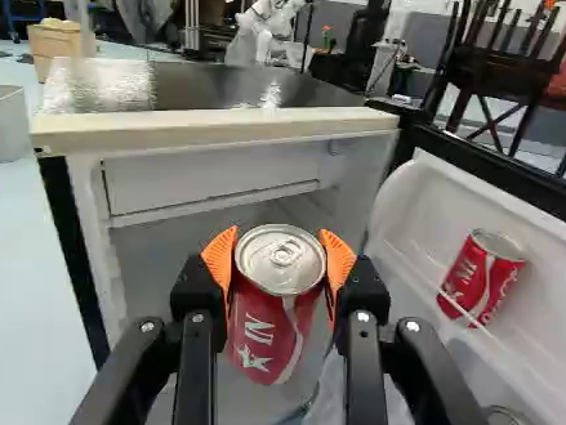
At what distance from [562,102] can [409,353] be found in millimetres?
3073

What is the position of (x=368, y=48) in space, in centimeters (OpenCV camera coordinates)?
(68.5, -132.2, 239.2)

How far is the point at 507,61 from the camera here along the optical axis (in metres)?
1.83

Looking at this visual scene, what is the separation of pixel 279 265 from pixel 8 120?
2.14 meters

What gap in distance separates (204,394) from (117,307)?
0.31 meters

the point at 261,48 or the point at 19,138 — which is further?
the point at 261,48

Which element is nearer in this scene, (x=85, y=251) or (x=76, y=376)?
(x=85, y=251)

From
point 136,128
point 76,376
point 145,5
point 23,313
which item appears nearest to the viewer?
point 136,128

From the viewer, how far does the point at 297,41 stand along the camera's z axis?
10.313ft

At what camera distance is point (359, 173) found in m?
0.53

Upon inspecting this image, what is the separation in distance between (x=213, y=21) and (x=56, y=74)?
5.65 meters

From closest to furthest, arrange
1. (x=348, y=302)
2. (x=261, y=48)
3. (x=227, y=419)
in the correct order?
(x=348, y=302) < (x=227, y=419) < (x=261, y=48)

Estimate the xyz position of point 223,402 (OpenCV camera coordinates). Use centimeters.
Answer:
(-12.5, 39.9, 67.8)

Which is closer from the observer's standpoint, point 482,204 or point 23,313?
point 482,204

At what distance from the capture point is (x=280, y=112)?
37.3 cm

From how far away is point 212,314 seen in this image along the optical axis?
5.25 inches

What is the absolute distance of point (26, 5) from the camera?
4.88 m

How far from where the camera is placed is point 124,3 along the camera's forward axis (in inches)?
244.28

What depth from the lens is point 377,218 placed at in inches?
16.96

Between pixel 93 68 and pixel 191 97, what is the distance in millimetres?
188

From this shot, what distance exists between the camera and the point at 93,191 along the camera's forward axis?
281 millimetres

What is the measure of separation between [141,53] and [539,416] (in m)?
6.72

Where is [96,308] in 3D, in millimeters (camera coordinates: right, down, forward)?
(-198, 101, 333)
